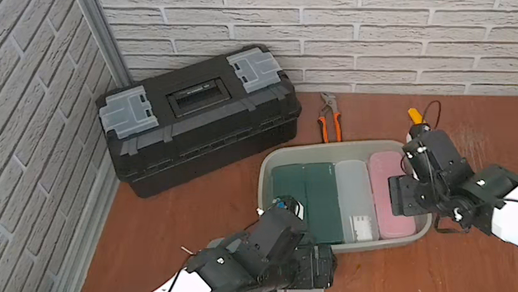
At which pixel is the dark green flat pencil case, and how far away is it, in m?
(323, 214), 0.979 m
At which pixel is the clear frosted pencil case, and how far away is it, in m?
(355, 212), 0.995 m
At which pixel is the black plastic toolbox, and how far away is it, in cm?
(167, 133), 93.0 cm
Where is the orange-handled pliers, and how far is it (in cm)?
(329, 109), 119.9 cm
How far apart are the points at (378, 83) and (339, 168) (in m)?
0.307
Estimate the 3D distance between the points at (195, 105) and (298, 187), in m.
0.284
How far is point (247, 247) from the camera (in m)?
0.624
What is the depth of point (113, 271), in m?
0.928
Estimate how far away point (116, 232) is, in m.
0.986
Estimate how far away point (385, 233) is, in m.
0.944
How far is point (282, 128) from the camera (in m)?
1.050
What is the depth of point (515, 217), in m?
0.541
